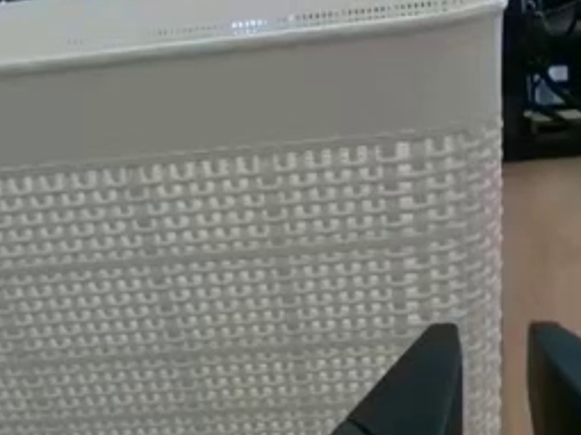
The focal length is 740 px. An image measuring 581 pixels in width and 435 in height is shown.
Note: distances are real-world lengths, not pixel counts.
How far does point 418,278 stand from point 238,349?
51mm

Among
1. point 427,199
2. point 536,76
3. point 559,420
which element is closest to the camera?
point 559,420

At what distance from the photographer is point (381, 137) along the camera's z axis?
0.537 feet

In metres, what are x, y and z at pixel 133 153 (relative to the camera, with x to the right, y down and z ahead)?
(-0.035, -0.015, 0.179)

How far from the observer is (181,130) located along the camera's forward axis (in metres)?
0.17

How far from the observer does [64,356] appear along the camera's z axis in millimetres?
206

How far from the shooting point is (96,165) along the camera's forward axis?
183 millimetres

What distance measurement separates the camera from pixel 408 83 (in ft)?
0.52

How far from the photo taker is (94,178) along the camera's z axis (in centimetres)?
18.5

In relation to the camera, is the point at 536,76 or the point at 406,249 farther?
the point at 536,76

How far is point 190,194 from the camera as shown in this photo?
18.0 centimetres

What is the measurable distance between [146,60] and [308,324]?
73 millimetres

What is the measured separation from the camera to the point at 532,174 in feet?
2.36

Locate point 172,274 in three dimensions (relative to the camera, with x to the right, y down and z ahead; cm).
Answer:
(-2.8, 1.4, 18.9)

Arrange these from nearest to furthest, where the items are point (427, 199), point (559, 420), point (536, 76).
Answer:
point (559, 420)
point (427, 199)
point (536, 76)

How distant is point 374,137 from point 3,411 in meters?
0.13

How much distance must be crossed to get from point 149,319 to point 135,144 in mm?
46

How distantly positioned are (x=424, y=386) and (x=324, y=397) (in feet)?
0.38

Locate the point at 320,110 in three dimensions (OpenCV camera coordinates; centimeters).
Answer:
(0.7, -2.4, 16.4)

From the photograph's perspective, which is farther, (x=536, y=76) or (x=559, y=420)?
(x=536, y=76)

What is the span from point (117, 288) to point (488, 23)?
111 millimetres

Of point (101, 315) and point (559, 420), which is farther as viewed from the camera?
point (101, 315)

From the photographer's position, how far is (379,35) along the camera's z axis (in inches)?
6.11
